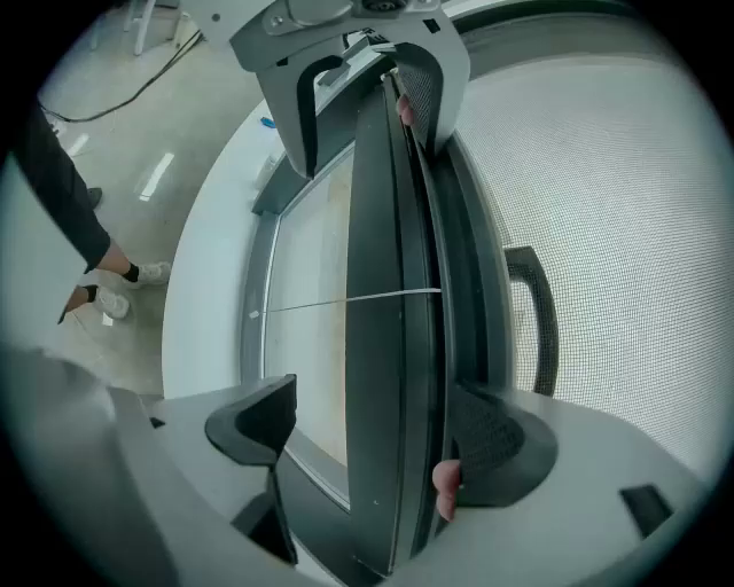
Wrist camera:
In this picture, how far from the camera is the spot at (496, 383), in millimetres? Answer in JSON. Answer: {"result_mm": 64}
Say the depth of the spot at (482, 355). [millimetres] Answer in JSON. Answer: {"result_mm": 73}
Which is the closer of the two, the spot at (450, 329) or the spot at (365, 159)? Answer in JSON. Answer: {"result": "spot at (450, 329)"}
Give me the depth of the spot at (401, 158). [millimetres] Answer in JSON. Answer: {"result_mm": 109}
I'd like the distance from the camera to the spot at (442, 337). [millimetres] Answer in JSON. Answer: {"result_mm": 90}
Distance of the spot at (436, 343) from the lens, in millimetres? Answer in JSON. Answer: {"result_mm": 90}
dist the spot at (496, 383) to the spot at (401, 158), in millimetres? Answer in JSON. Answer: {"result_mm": 154}
